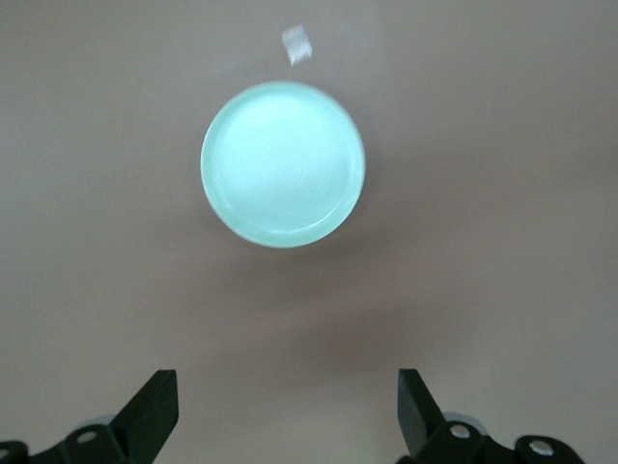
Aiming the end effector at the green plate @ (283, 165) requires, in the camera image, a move up.
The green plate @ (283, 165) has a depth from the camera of 431 mm.
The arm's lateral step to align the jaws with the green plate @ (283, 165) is 23 mm to the left.
